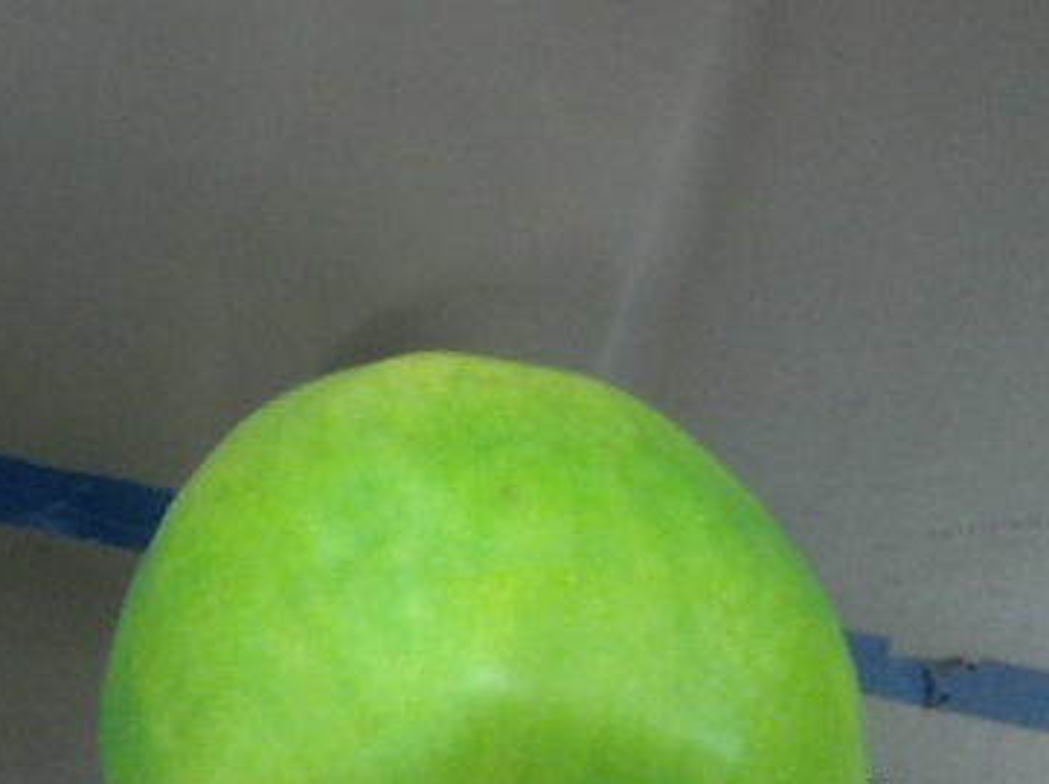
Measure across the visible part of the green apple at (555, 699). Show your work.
Real size ≈ 7.2 cm
Endpoints: (103, 699), (858, 699)
Size in the image = 858 - 103 = 755 px
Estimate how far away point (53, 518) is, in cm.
19.4
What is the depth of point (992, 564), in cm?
21.1
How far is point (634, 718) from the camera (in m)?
0.11
